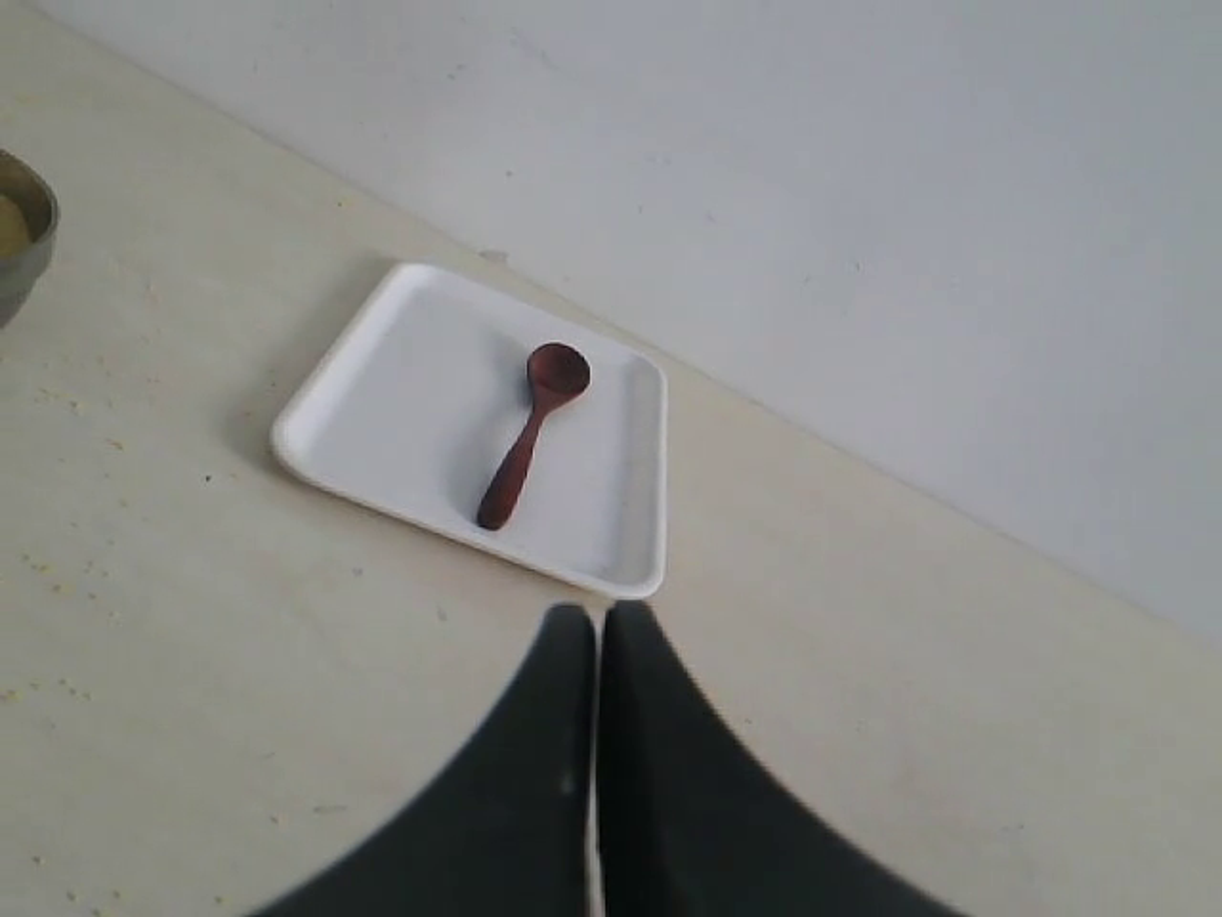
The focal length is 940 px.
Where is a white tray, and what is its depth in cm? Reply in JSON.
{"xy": [405, 421], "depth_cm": 49.1}
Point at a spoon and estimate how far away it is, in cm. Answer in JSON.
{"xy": [558, 371], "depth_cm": 57.5}
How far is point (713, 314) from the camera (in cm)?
67.6
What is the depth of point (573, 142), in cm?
65.2
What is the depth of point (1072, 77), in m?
0.542
